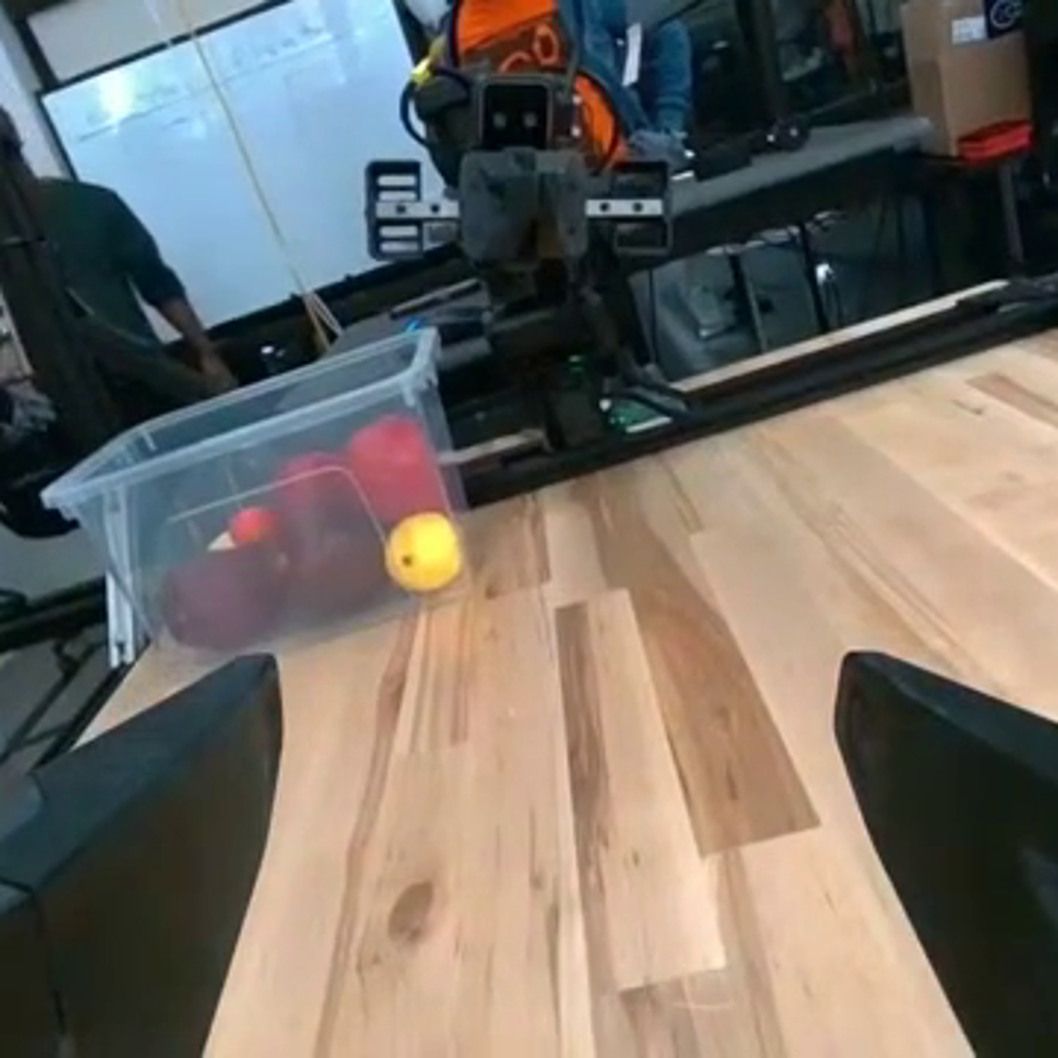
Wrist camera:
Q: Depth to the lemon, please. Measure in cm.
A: 61.9
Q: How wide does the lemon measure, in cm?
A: 5.1
